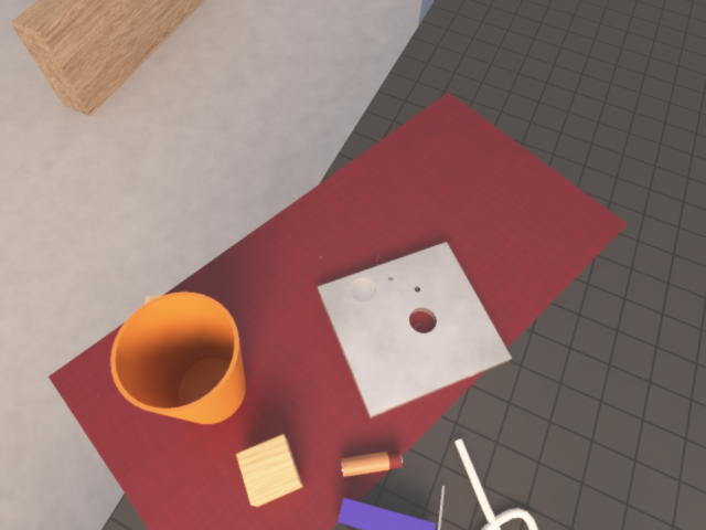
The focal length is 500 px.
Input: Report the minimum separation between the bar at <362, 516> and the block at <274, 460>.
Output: Roughly 3.5 cm
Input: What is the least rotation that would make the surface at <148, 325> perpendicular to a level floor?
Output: Roughly 7°
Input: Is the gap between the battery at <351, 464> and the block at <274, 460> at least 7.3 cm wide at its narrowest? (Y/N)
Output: N
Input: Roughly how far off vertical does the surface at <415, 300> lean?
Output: Roughly 90°
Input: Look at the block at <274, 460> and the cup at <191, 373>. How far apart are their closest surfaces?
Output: Roughly 3.4 cm
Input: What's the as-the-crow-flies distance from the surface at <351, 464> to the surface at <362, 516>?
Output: Roughly 4.0 cm
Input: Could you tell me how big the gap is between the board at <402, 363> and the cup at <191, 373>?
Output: Roughly 9.1 cm
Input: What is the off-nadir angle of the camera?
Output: Roughly 28°
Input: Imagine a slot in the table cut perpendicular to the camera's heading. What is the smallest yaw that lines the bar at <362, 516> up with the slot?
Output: Roughly 14°
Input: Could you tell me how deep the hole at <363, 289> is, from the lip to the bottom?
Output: Roughly 0.4 cm
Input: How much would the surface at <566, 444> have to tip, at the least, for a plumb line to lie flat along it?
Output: Roughly 90°
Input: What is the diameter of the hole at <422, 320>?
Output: Roughly 2.7 cm
